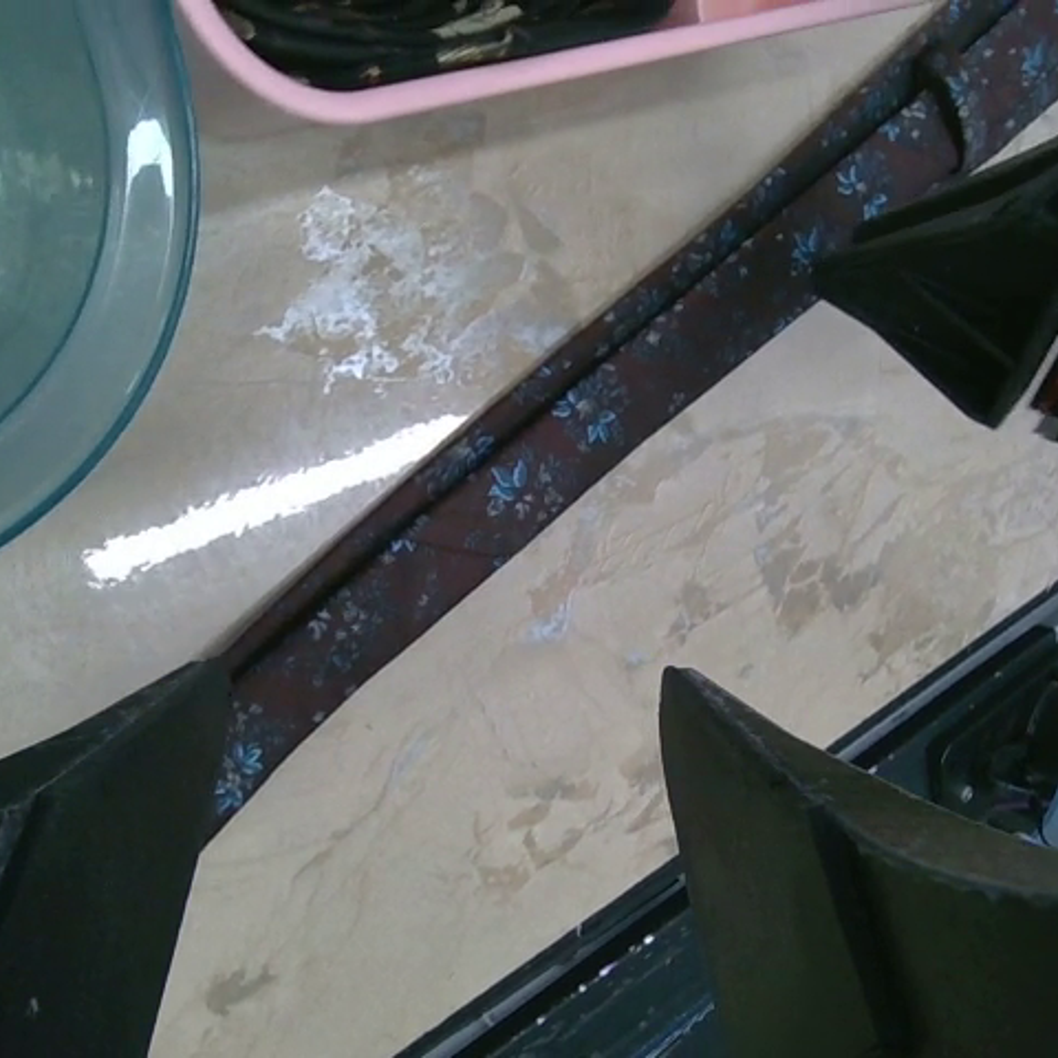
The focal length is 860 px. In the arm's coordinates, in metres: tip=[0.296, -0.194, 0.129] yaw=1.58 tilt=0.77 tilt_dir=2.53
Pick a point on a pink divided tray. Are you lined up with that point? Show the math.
Pink divided tray: at (408, 98)
Spot straight below the gripper: (250, 534)
Error right in the picture ≈ 0.011 m
Error up in the picture ≈ 0.100 m
Picture right, in the arm's axes = (cos(yaw), sin(yaw)) = (cos(1.58), sin(1.58)) = (-0.009, 1.000)
Picture up, in the arm's axes = (-sin(yaw), cos(yaw)) = (-1.000, -0.009)
Move = error right · picture right + error up · picture up = 0.011 · (-0.009, 1.000) + 0.100 · (-1.000, -0.009) = (-0.100, 0.010) m
New position = tip + move = (0.296, -0.194) + (-0.100, 0.010) = (0.196, -0.184) m
Length of the move = √((-0.100)² + 0.010²) = 0.100 m
Lined up (within 0.02 m)? 0.100 ≥ 0.02, so no
